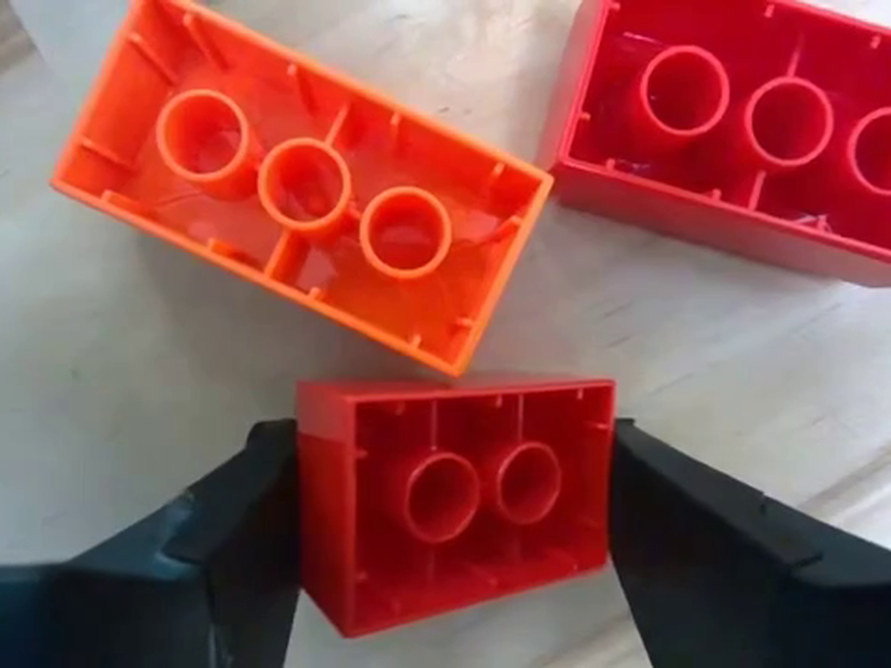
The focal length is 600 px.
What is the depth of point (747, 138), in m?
0.084
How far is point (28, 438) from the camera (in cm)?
10.6
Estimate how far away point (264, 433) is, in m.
0.098
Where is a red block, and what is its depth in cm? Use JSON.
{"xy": [455, 474], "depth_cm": 8.3}
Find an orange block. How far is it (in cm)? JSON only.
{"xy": [368, 173], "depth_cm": 9.9}
